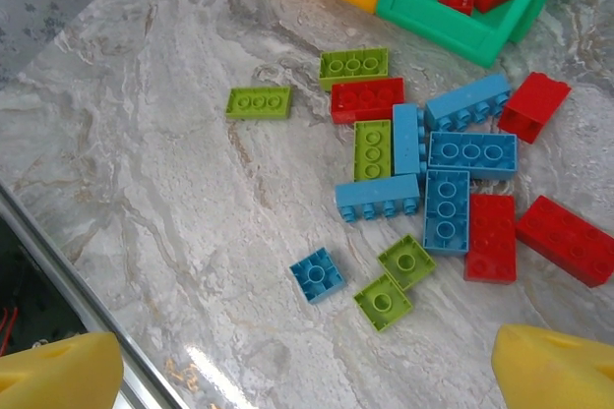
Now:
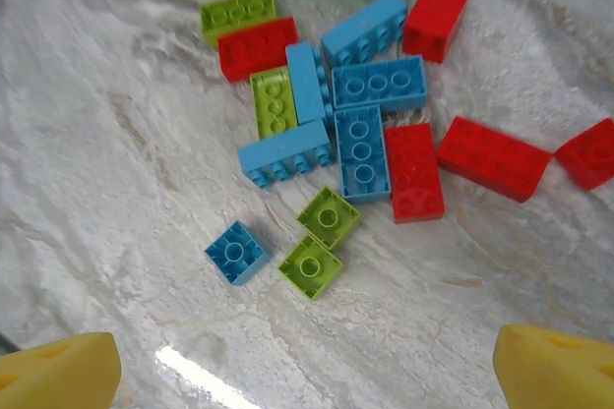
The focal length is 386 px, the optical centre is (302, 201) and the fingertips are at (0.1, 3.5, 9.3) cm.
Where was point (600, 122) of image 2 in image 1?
out of view
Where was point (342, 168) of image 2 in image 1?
[426, 221]
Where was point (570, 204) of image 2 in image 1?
out of view
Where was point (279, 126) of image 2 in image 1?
[373, 171]
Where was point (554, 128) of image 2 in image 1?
out of view
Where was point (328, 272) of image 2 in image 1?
[396, 311]
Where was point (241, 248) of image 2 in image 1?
[322, 272]
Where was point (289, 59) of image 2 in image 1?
[395, 116]
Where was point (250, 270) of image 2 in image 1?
[326, 293]
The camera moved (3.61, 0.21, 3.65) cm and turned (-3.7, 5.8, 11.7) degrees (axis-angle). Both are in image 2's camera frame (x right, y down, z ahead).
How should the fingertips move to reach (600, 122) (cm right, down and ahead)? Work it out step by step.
Same point in image 1: out of view, so can't triangulate
Estimated depth ≈ 23.2 cm
Right of the camera ≈ 18.2 cm
Down from the camera ≈ -4.9 cm
From the fingertips = (right, down, depth) - fingertips = (18.2, -4.9, 23.2) - (0.1, 3.5, 9.3) = (18.1, -8.4, 13.9) cm
Would the fingertips close on that exact spot? no
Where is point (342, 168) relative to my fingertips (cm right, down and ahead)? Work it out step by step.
Same point in image 1: (426, 221)
Lens distortion: small
With the camera's turn undone = (426, 221) rotated by (3.7, -5.8, -11.7) degrees = (383, 175)
Shift in x = 383 - 342 = 41 px
Pixels from centre = 383 - 302 = 81 px
Depth = (focal length * move right - pixels from centre * move ahead) / shift = (386 * 3.61 - 81 * 3.65) / 41 = (1393.46 - 295.65) / 41 = 1097.81 / 41 = 26.8 cm
Right of the camera = (x - centre x) * depth / focal length = (342 - 302) * 26.8 / 386 = 2.8 cm
Down from the camera = (y - centre y) * depth / focal length = (168 - 201) * 26.8 / 386 = -2.3 cm
From the fingertips = (right, down, depth) - fingertips = (2.8, -2.3, 26.8) - (0.1, 3.5, 9.3) = (2.7, -5.8, 17.5) cm
Would the fingertips close on that exact spot? no
